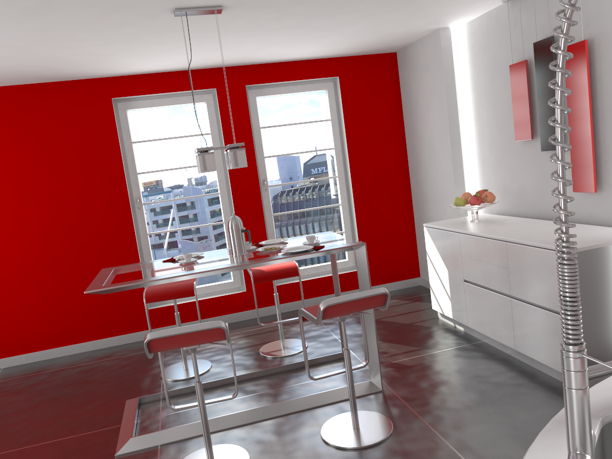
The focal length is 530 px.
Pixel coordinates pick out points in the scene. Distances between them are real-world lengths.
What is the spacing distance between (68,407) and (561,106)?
4045 millimetres

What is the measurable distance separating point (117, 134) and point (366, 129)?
256 centimetres

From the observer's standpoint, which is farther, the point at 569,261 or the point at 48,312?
the point at 48,312

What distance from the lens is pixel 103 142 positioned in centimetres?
510

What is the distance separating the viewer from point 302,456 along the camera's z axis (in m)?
2.86

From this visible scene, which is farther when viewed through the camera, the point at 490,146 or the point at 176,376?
the point at 490,146

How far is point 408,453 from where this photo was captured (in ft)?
9.01

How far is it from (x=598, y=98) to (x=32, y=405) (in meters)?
4.61

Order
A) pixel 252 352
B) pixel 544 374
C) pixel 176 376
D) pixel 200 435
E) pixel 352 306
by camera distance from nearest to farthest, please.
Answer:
1. pixel 352 306
2. pixel 200 435
3. pixel 544 374
4. pixel 176 376
5. pixel 252 352

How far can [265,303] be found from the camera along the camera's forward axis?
5.64 m

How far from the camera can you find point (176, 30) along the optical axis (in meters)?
3.77

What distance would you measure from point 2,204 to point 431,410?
4199 mm

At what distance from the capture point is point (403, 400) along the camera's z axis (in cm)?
334

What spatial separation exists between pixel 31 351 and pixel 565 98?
5.14 m

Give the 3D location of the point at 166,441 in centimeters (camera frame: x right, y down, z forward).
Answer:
(-84, 127, 319)

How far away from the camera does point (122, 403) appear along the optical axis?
3859 millimetres

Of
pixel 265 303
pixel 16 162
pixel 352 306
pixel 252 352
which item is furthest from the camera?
pixel 265 303

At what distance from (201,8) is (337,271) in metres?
2.09

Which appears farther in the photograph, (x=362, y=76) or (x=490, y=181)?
(x=362, y=76)

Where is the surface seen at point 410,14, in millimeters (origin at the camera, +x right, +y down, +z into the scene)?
(830, -1706, 4196)

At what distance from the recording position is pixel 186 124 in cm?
539

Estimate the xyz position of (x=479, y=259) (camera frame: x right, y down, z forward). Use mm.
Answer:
(1281, 223, 3911)

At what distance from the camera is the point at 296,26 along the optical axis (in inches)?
162
